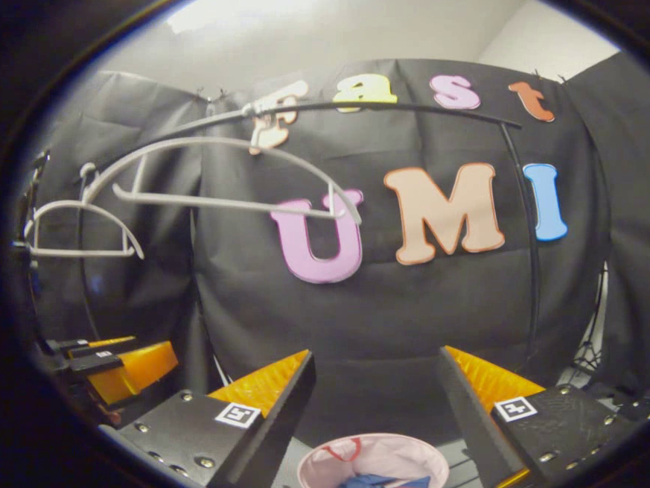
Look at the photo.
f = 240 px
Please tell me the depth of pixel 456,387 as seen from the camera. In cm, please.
~8.9 centimetres
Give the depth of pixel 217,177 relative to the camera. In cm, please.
~75.2 centimetres
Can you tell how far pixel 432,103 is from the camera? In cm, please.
~65.2 centimetres
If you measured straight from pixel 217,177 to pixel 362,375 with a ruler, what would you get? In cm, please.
~88.8 centimetres
